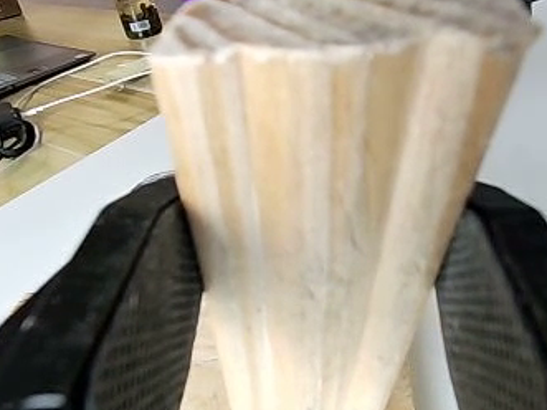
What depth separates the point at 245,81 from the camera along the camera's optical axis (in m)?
0.063

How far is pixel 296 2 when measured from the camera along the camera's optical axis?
69 mm

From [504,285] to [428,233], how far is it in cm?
1.5

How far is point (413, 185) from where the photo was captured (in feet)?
0.223

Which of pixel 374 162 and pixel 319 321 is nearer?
pixel 374 162

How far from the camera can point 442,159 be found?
6.6 centimetres

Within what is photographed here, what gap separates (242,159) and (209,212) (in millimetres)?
12

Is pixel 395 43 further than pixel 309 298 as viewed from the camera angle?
No

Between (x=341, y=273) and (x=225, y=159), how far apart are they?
0.086 ft

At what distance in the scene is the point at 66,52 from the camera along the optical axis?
2.782 feet

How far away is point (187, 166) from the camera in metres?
0.073

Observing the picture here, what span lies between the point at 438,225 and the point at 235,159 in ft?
0.103

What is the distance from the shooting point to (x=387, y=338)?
0.306ft

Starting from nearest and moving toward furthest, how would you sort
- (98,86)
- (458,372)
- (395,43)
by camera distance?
(395,43), (458,372), (98,86)

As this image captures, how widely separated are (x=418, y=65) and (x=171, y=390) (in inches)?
2.28

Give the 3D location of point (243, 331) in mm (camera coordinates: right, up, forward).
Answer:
(-5, -23, 95)

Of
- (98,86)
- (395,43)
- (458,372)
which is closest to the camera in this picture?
(395,43)

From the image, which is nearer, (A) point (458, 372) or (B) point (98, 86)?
(A) point (458, 372)

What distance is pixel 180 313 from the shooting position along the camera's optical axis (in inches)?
3.13

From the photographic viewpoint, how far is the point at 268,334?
94 millimetres

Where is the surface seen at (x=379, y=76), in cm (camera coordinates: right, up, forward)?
(1.3, 1.6, 6.0)

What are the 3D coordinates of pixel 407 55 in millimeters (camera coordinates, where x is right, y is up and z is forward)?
(16, 18, 58)

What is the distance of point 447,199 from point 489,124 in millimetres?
12
